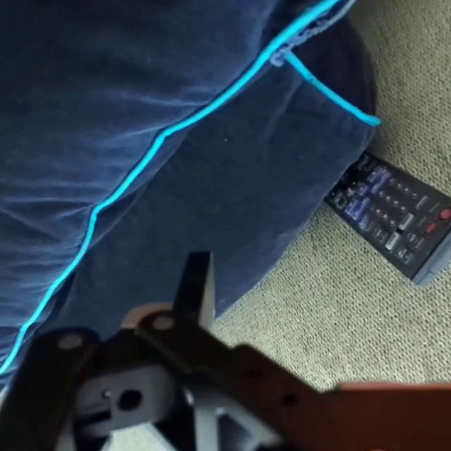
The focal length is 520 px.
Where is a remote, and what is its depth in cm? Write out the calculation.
Position in the image: (410, 220)
Opposite edges: (374, 247), (423, 183)
Size in the image = sqrt((423 - 374)^2 + (247 - 183)^2) = 81 px
True size ≈ 4.8 cm
Depth = focal length * true size / size in the image = 520 * 4.8 / 81 = 30.8 cm
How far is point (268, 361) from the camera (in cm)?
9.5
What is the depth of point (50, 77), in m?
0.224
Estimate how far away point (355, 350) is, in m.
0.384
